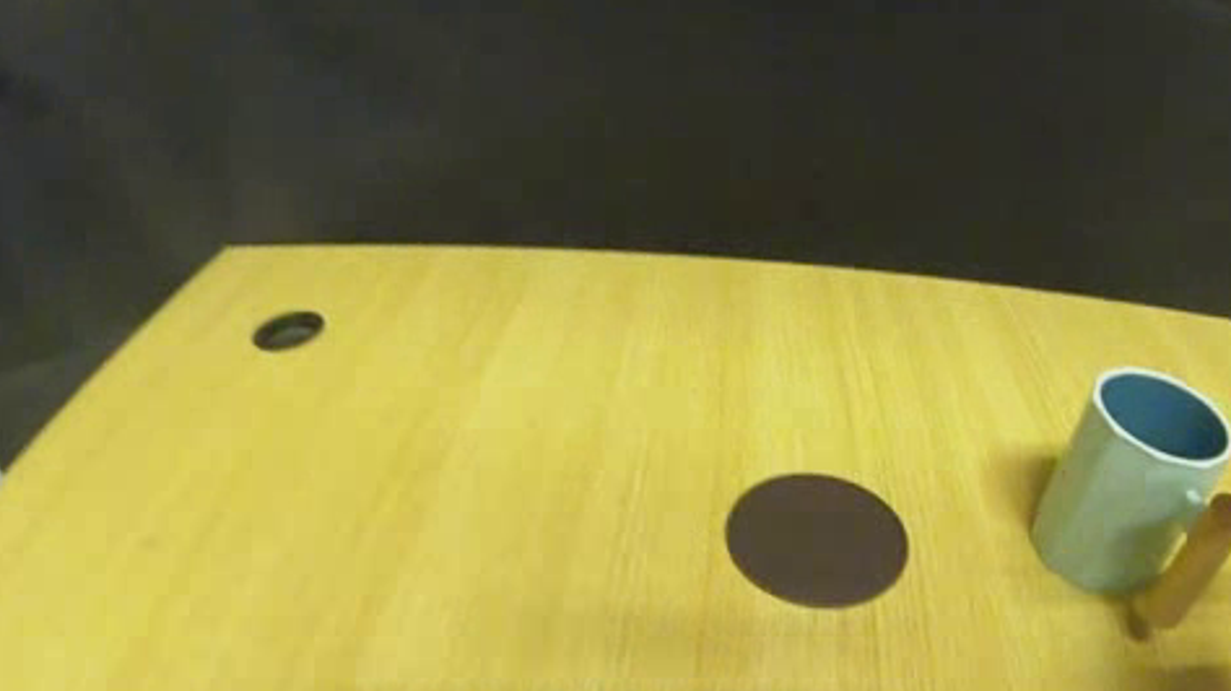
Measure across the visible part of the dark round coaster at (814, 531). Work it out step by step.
Real size ≈ 9.8 cm
Edges: (725, 540), (907, 540)
Apparent size = 907 - 725 = 182 px
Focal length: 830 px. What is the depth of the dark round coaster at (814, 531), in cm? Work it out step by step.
Distance from the camera = focal length * real size / apparent size = 830 * 9.8 / 182 = 44.7 cm
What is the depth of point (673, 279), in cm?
64.2
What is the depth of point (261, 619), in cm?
37.5
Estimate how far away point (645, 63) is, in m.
0.535
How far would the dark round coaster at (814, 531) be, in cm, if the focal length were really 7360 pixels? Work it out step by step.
Distance from the camera = focal length * real size / apparent size = 7360 * 9.8 / 182 = 396.3 cm
